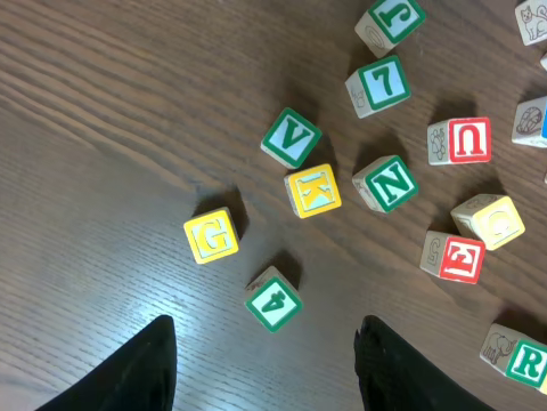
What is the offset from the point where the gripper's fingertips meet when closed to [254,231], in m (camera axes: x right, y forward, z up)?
(-0.011, 0.184, 0.015)

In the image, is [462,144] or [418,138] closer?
[462,144]

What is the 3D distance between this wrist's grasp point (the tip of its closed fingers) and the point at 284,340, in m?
0.204

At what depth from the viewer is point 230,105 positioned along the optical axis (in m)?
0.272

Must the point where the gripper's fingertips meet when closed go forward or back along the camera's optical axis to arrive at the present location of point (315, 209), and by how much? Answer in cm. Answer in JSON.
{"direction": "forward", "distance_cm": 15.6}

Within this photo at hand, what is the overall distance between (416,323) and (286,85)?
21.0cm

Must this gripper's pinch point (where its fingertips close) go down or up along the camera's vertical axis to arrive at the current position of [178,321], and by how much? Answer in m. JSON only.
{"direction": "down", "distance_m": 0.054}

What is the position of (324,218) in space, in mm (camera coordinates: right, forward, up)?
(38, 283, -10)

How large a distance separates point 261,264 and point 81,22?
8.62 inches

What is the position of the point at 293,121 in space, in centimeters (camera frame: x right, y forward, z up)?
(1.3, 24.6, 5.5)

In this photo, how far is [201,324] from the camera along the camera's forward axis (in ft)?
0.922

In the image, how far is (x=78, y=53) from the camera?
0.857ft

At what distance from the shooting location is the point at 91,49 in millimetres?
262

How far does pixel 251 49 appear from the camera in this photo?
0.887 feet

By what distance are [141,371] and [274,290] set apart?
18.7cm

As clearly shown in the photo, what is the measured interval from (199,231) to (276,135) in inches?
3.20

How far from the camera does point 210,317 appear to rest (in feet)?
0.923

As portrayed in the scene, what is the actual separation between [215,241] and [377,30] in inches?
7.07

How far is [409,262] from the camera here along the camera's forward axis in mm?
290

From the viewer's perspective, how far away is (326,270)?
28.5 centimetres

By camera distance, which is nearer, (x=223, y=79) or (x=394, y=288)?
(x=223, y=79)

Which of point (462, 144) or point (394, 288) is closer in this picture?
point (462, 144)

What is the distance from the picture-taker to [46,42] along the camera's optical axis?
0.850ft

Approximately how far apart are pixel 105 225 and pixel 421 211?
0.239 meters

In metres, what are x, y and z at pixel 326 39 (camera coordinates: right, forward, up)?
(0.039, 0.274, 0.122)
